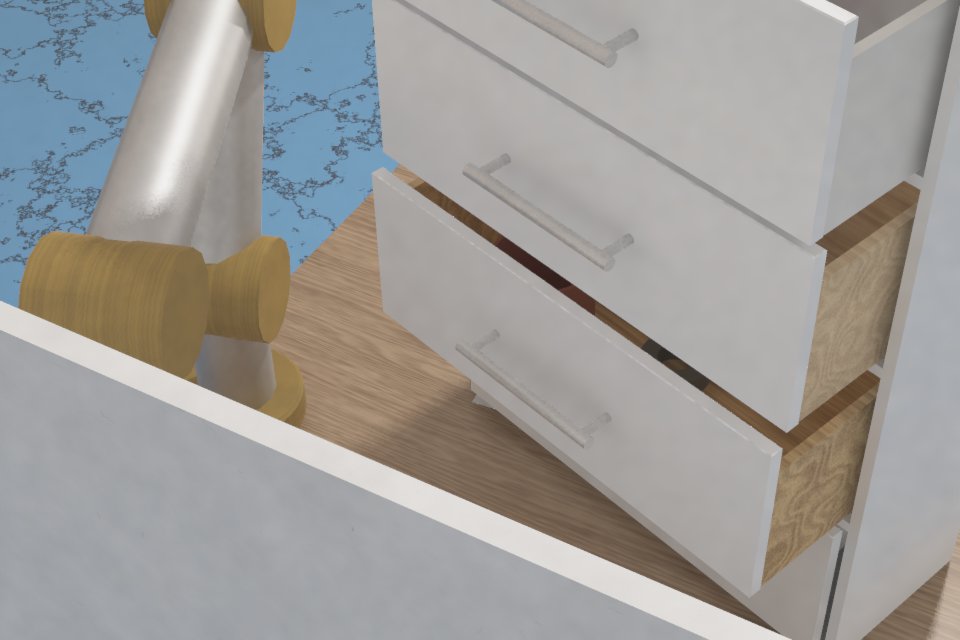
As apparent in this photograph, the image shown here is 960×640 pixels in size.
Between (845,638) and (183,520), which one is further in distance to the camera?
(845,638)

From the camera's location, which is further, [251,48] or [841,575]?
[251,48]

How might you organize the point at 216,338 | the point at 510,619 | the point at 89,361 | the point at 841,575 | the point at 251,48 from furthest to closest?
the point at 216,338 > the point at 251,48 > the point at 841,575 > the point at 89,361 > the point at 510,619

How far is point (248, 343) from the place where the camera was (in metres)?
1.494

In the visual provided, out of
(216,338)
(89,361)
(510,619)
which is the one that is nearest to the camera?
(510,619)

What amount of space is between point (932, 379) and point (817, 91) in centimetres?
35.9

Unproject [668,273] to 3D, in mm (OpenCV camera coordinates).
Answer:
(129, -32, 1104)

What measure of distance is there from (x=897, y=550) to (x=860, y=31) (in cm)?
46.2

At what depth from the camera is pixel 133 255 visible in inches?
44.66

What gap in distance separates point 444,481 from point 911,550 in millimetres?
435

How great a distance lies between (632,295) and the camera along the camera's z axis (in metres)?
1.149

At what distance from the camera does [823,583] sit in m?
1.293

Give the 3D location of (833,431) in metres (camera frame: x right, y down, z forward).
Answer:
(0.252, 0.079, 1.148)

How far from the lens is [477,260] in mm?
1265

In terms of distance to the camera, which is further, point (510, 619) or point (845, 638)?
point (845, 638)

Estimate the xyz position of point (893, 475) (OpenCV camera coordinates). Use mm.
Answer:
(316, 119, 1231)

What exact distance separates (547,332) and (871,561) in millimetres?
328

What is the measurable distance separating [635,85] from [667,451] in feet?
0.979

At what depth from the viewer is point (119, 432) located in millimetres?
986

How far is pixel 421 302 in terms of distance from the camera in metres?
1.371

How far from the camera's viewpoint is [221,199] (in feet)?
4.653

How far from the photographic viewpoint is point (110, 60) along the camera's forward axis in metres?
3.531

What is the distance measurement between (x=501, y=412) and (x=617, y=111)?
0.574m
